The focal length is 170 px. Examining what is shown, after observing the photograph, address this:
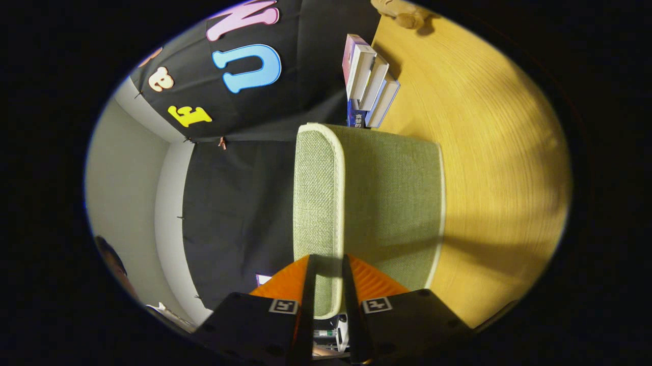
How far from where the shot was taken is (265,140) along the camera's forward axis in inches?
44.53

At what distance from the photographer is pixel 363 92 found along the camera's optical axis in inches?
11.67

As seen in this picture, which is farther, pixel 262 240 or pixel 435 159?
pixel 262 240

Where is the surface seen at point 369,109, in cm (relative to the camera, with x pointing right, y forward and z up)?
(9.1, 34.7, 21.8)

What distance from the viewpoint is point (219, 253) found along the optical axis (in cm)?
100.3

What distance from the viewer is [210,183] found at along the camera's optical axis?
3.655 feet

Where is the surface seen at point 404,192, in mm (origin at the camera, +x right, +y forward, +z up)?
(76, 159, -3)

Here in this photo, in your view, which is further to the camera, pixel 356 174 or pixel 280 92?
pixel 280 92

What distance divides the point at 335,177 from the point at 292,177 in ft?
3.240

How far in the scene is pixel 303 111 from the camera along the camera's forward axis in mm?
888

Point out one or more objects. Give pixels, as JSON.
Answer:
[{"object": "wooden table", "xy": [489, 152]}]

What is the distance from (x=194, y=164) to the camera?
45.43 inches

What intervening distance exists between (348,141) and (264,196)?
1.048 meters

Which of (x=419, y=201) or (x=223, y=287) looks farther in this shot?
(x=223, y=287)

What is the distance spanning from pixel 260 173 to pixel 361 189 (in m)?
1.101

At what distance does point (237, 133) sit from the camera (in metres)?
1.092

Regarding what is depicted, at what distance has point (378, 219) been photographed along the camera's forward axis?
150 mm
